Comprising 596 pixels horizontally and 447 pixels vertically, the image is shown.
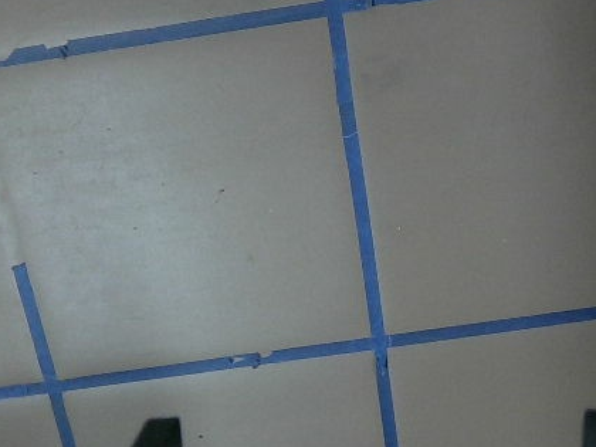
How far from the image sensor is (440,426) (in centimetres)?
50.7

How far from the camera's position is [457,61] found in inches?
16.84

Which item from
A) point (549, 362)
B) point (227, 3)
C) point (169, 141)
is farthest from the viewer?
point (549, 362)

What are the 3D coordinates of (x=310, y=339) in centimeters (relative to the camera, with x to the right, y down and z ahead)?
(0.9, 8.5, 49.1)

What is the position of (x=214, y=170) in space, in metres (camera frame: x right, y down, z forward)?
(-0.057, -0.036, 0.457)

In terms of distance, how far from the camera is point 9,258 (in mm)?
483

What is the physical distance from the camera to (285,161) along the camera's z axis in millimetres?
453

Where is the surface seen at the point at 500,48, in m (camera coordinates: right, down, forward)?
(0.133, -0.115, 0.424)

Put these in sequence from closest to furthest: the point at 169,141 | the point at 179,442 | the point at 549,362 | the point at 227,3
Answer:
1. the point at 179,442
2. the point at 227,3
3. the point at 169,141
4. the point at 549,362

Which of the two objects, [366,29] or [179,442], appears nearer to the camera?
[179,442]

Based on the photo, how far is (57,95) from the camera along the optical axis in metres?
0.447

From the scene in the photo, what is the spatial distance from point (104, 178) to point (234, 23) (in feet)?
0.459

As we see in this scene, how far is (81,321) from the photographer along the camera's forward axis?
494mm

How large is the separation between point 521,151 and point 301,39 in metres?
0.167

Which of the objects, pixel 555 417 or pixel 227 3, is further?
pixel 555 417

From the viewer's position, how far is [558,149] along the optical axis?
0.441 m

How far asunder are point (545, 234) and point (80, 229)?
0.328 metres

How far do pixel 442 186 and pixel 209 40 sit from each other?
18.5 cm

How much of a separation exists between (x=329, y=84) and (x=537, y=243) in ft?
0.605

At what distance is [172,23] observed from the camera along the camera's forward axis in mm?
430

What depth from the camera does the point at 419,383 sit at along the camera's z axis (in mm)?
498

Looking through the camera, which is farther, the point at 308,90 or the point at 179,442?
the point at 308,90

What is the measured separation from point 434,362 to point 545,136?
183 millimetres
